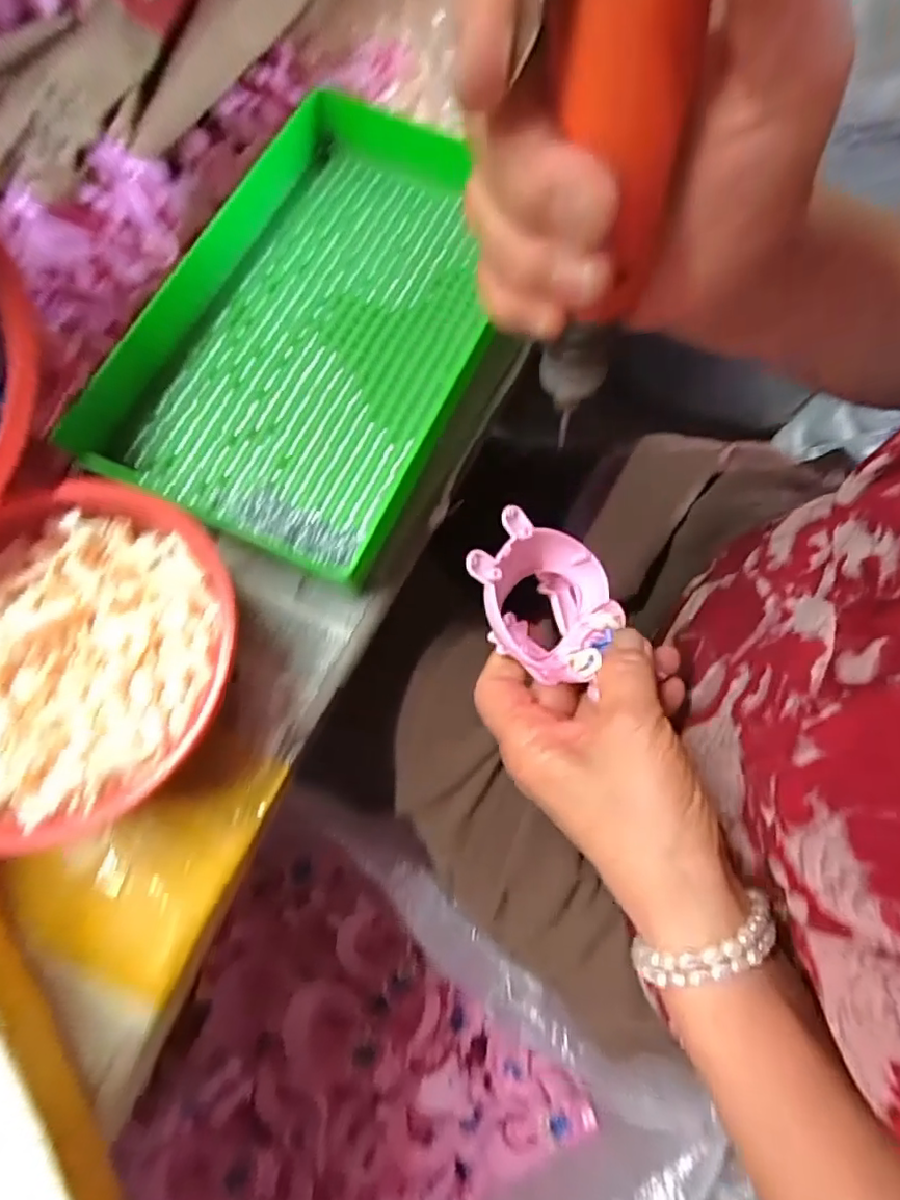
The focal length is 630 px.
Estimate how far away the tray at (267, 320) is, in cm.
31.3
